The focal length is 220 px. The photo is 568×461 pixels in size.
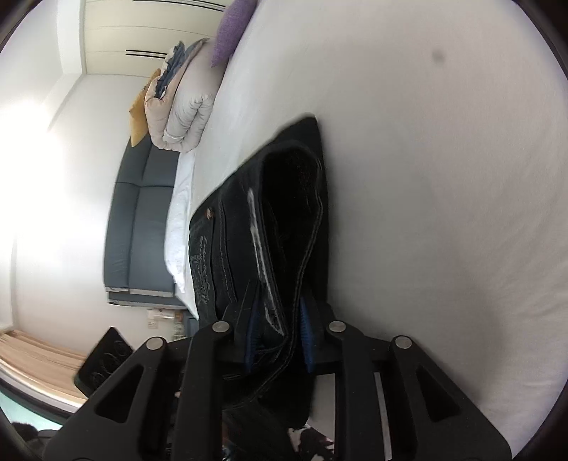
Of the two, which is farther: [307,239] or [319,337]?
[307,239]

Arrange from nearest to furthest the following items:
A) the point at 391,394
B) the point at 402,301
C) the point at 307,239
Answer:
the point at 391,394 → the point at 402,301 → the point at 307,239

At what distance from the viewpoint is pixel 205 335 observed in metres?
0.070

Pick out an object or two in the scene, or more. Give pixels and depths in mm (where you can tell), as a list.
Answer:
- folded duvet (185, 106)
- dark sofa (141, 220)
- jeans (284, 212): 131 mm

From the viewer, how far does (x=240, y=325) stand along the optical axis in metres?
0.080

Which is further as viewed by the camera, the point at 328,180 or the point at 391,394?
the point at 328,180

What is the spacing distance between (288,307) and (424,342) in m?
0.065

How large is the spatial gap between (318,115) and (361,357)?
0.491 ft

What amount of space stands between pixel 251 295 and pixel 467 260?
0.298ft

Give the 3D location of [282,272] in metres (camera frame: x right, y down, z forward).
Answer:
(0.000, 0.020, 0.113)

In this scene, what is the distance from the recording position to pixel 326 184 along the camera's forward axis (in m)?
0.130

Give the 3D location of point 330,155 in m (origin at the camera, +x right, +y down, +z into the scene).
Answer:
(0.029, -0.048, 0.129)

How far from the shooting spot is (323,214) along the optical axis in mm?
122

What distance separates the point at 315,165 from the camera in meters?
0.118

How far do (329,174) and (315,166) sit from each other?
0.014m

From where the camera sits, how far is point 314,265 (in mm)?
119

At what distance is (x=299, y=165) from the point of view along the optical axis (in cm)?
12.1

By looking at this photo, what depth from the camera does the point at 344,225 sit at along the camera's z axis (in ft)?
0.378
